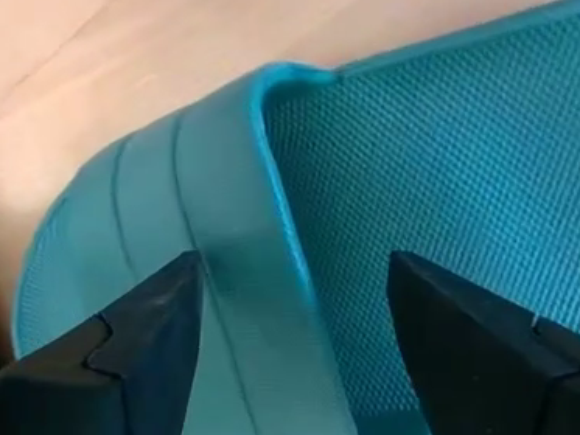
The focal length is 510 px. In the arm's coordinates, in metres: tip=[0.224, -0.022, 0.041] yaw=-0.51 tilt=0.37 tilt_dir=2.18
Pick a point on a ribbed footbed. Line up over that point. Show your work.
Ribbed footbed: at (545, 151)
Going straight down, the gripper lands at: (284, 271)
Offset right in the picture ≈ 0.055 m
Offset up in the picture ≈ 0.025 m
Picture right, in the arm's axes = (cos(yaw), sin(yaw)) = (cos(-0.51), sin(-0.51)) = (0.873, -0.488)
Picture up, in the arm's axes = (-sin(yaw), cos(yaw)) = (0.488, 0.873)
Move = offset right * picture right + offset up * picture up = 0.055 * (0.873, -0.488) + 0.025 * (0.488, 0.873) = (0.060, -0.005) m
New position = tip + move = (0.224, -0.022) + (0.060, -0.005) = (0.284, -0.027) m
Length of the move = sqrt(0.060^2 + (-0.005)^2) = 0.060 m
Lined up already (within 0.02 m)? 0.060 >= 0.02, so no
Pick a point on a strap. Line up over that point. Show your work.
Strap: at (234, 306)
Going straight down, the gripper lands at: (284, 271)
Offset right in the picture ≈ -0.008 m
Offset up in the picture ≈ -0.006 m
Picture right, in the arm's axes = (cos(yaw), sin(yaw)) = (cos(-0.51), sin(-0.51)) = (0.873, -0.488)
Picture up, in the arm's axes = (-sin(yaw), cos(yaw)) = (0.488, 0.873)
Move = offset right * picture right + offset up * picture up = -0.008 * (0.873, -0.488) + (-0.006) * (0.488, 0.873) = (-0.010, -0.001) m
New position = tip + move = (0.224, -0.022) + (-0.010, -0.001) = (0.214, -0.023) m
Length of the move = sqrt((-0.010)^2 + (-0.001)^2) = 0.010 m
Lined up already (within 0.02 m)? 0.010 < 0.02, so yes
